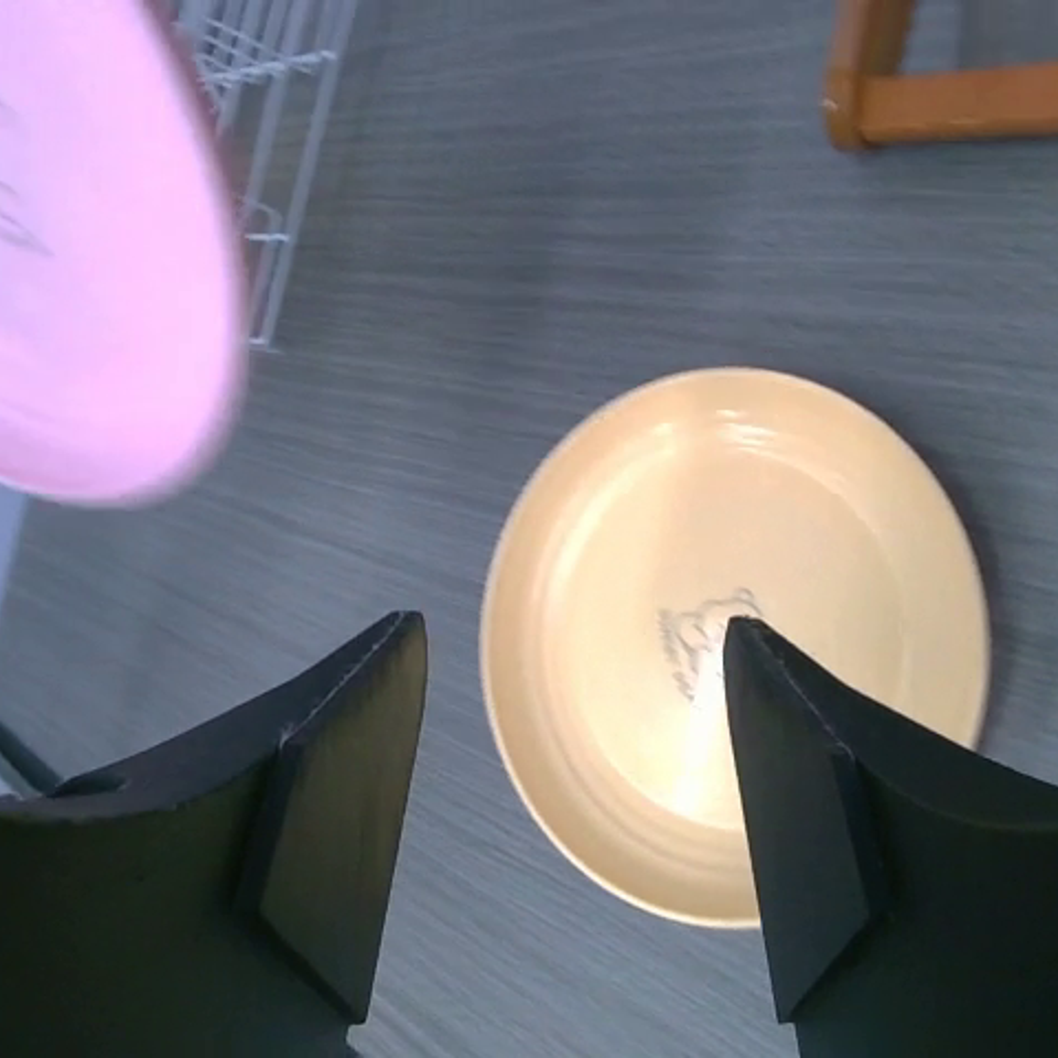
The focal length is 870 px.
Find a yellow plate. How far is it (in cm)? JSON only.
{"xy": [732, 490], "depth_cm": 31.8}
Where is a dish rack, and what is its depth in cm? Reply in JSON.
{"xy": [267, 56], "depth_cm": 57.0}
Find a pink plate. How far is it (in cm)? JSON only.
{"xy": [62, 285], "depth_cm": 23.9}
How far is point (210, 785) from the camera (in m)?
0.07
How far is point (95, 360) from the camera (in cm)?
24.7
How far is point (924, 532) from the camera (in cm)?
27.5
